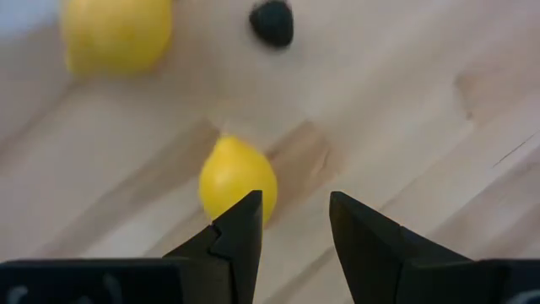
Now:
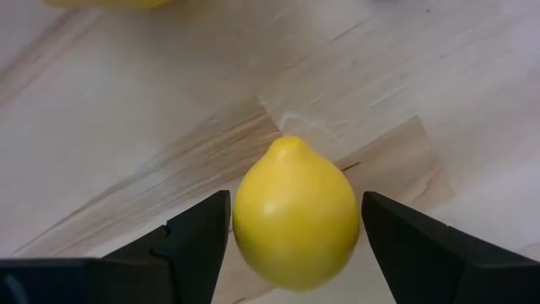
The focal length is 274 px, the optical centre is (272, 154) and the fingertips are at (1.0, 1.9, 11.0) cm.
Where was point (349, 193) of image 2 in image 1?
[270, 171]
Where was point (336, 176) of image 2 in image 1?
[261, 158]
